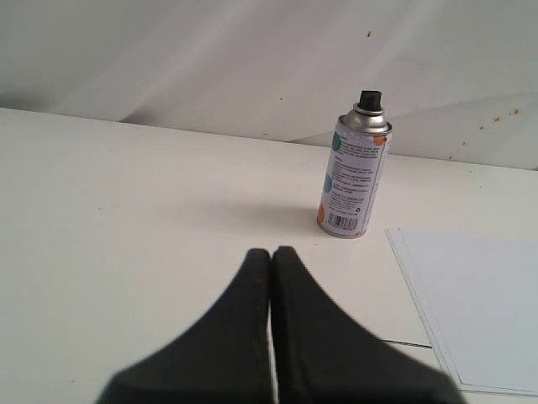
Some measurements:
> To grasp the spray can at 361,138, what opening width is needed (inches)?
Just about 2 inches.
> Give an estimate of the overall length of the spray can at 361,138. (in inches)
Somewhere around 7 inches.
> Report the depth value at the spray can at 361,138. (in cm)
Looks like 43 centimetres.
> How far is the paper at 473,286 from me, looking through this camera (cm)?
The paper at 473,286 sits about 43 centimetres away.
